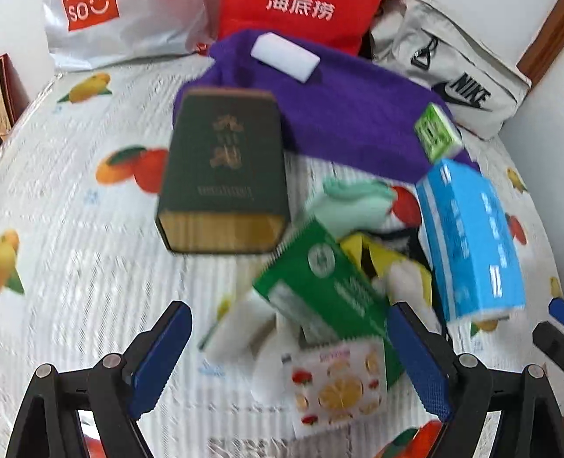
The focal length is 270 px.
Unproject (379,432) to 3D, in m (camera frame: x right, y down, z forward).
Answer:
(0.073, 0.155, 0.151)

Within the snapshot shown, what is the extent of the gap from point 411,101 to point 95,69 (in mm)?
488

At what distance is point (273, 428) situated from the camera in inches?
5.65

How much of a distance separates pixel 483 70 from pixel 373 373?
495mm

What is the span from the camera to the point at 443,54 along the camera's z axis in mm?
305

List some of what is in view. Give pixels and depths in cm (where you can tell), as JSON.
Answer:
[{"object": "dark green box", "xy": [224, 173], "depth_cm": 15.5}, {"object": "mint cloth", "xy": [351, 199], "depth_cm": 19.4}, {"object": "white Miniso bag", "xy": [119, 1]}, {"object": "small green pack", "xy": [437, 131], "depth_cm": 28.3}, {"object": "fruit-print tablecloth", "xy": [53, 234]}, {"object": "white sponge block", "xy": [237, 330], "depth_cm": 15.4}]

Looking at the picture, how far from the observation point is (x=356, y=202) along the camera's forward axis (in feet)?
0.65

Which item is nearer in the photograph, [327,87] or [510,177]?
[327,87]

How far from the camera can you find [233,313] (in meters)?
0.16

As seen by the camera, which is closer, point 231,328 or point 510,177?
point 231,328

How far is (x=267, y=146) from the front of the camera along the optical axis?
6.76 inches

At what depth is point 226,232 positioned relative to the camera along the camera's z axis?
0.537ft

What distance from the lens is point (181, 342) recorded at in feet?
0.31

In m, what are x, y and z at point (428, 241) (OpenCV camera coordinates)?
(0.149, 0.012, 0.248)

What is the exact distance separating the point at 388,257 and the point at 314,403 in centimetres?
12.1

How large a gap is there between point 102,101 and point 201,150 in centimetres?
21.2

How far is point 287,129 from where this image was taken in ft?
0.77

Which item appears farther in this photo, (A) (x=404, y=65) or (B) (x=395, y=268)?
(A) (x=404, y=65)
